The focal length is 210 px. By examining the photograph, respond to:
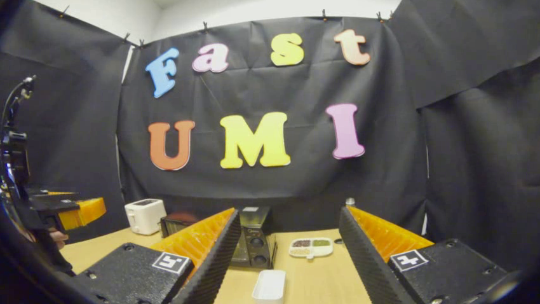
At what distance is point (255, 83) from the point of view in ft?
3.364

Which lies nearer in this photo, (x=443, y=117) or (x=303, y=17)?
(x=443, y=117)

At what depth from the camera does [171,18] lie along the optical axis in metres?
1.517

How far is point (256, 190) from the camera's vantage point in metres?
0.994

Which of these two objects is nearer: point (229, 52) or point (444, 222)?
point (444, 222)

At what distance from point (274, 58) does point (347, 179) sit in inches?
32.34

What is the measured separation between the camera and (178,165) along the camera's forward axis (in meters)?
1.043

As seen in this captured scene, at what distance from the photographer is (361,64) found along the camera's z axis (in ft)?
3.087

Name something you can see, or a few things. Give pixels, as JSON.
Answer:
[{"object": "white dish", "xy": [269, 287]}]

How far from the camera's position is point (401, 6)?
718 mm

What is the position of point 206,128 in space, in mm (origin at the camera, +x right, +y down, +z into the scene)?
(-339, -138, 1048)

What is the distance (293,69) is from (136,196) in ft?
4.263

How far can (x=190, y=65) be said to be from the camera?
3.529 feet

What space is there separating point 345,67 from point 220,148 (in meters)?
0.826

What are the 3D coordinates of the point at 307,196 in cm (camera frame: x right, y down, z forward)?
(17.5, 24.5, 95.3)

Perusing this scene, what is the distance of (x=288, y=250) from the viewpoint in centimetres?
68.3

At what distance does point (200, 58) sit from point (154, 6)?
1.583 m

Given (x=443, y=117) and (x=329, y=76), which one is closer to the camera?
(x=443, y=117)
